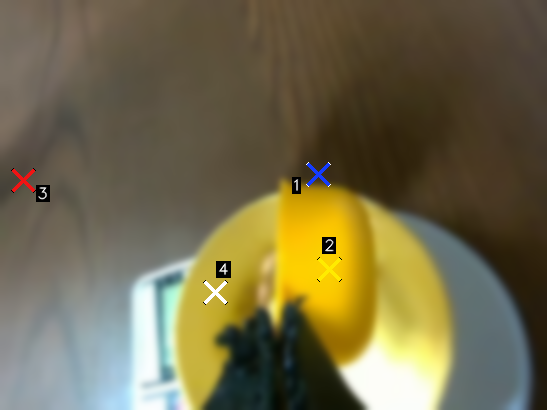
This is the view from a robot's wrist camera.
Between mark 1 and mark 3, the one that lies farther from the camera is mark 3.
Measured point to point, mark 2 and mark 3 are 15.3 inches apart.
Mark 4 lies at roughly 7.9 inches from the camera.
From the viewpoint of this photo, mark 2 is 4.6 inches away.
